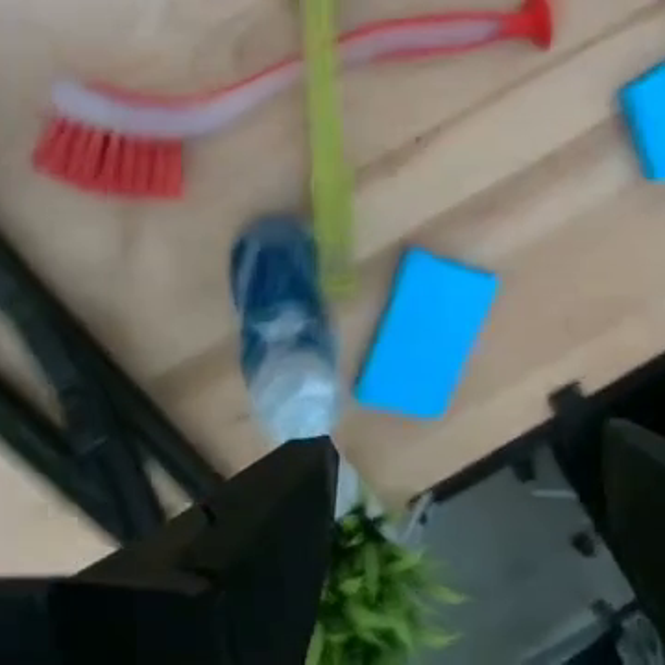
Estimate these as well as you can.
[request] If this photo were rotated a quarter turn anticlockwise, which part would the red brush located at (181, 126) end up in, bottom or top?
[reply] bottom
[request] If this photo were rotated 90 degrees counterclockwise, would the red brush located at (181, 126) be below or above the yellow-green brush located at (324, 157)?
[reply] below
[request] Of the gripper's right or left sides in the wrist camera view, which one has the blue soap bottle located at (281, 331)?
[reply] left
